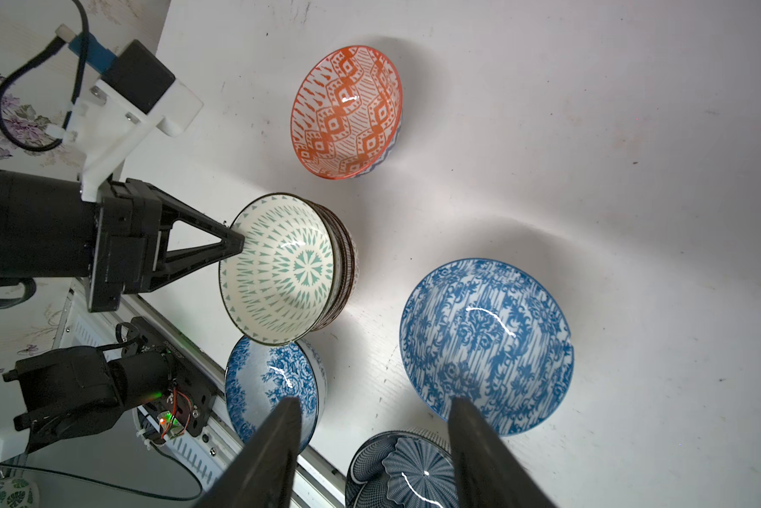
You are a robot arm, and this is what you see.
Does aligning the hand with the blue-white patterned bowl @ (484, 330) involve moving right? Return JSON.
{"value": true}

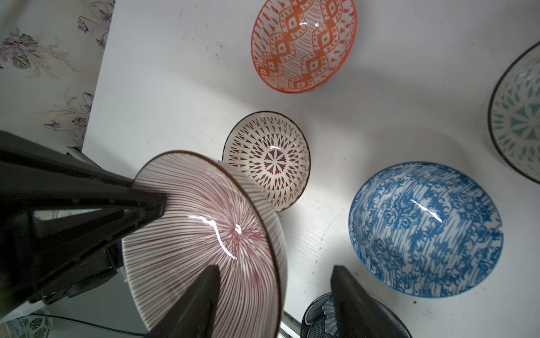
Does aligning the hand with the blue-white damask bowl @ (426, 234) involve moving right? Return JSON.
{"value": true}

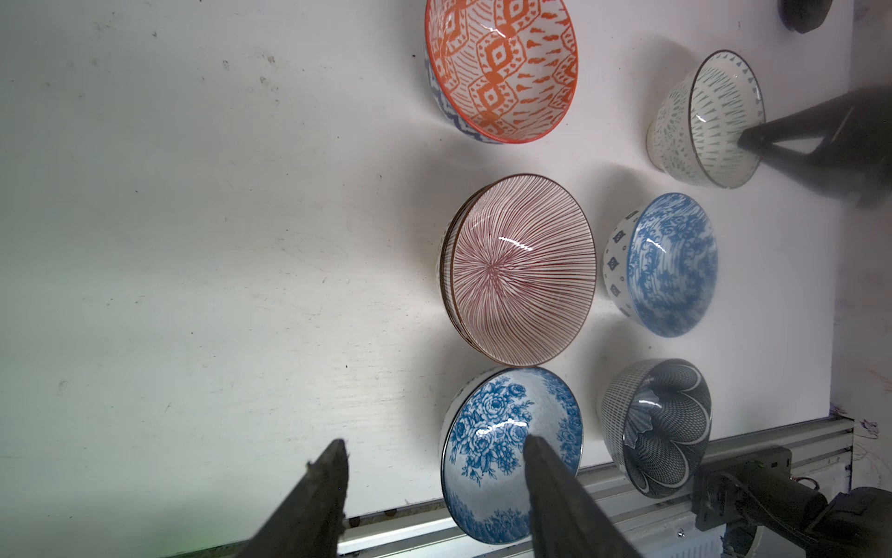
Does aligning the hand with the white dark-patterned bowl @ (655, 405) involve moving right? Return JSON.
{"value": true}

